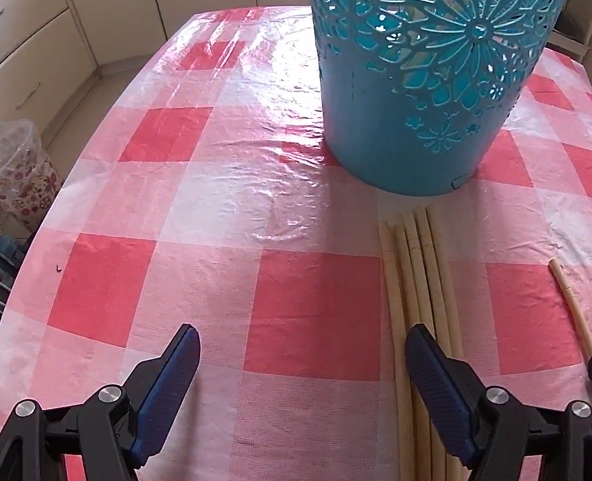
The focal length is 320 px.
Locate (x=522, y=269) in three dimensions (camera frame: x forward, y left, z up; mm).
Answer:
(137, -117, -15)

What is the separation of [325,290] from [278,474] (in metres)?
0.080

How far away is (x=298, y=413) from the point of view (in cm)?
11.1

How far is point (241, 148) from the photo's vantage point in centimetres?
18.8

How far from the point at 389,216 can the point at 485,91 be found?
7.9cm

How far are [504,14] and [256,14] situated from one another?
0.326 meters

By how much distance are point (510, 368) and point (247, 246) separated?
0.135 m

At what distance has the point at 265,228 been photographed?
0.157 meters

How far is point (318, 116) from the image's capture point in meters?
0.202

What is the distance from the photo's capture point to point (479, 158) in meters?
0.149

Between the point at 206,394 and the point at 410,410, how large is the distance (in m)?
0.081

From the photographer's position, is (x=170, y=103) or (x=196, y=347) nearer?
(x=196, y=347)

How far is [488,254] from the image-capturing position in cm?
14.4

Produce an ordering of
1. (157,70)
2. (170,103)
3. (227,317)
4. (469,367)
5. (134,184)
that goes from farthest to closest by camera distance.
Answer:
(157,70) > (170,103) > (134,184) > (227,317) > (469,367)

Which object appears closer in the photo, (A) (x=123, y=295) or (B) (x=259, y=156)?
(A) (x=123, y=295)

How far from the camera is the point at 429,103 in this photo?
4.38 inches

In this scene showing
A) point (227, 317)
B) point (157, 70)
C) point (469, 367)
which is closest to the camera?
point (469, 367)

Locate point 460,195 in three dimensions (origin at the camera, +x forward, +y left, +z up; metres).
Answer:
(0.164, -0.092, 0.026)

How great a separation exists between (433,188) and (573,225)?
0.343 ft

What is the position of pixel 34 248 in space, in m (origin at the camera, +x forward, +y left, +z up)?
(0.150, 0.159, -0.004)

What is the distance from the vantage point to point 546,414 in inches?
2.34

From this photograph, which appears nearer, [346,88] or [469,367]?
[469,367]

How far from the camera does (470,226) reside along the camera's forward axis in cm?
15.3
